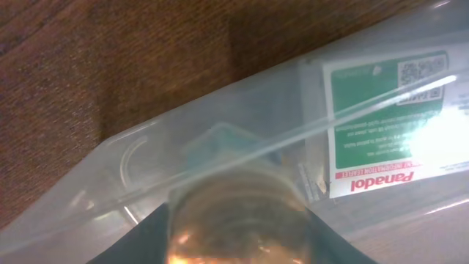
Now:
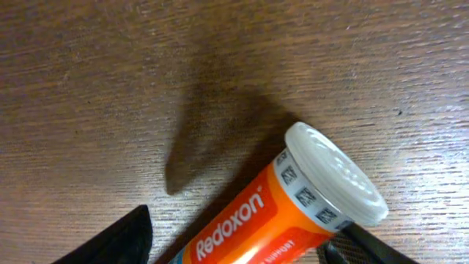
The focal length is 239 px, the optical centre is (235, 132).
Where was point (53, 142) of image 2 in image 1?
out of view
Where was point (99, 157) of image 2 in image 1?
out of view
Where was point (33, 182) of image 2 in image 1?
out of view
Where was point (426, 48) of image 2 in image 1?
out of view
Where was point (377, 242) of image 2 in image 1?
on the gripper
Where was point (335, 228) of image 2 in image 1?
on the gripper
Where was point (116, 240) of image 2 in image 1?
on the gripper
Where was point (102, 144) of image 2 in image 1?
out of view
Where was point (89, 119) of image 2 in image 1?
out of view
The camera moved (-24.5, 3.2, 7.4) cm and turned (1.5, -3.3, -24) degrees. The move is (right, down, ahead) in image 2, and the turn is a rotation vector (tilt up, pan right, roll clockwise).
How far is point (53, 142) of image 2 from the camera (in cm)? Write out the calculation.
Same point in image 1: out of view, so can't triangulate
Depth ≈ 10.8 cm
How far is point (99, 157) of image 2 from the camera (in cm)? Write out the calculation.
Same point in image 1: out of view, so can't triangulate
Depth ≈ 10.7 cm
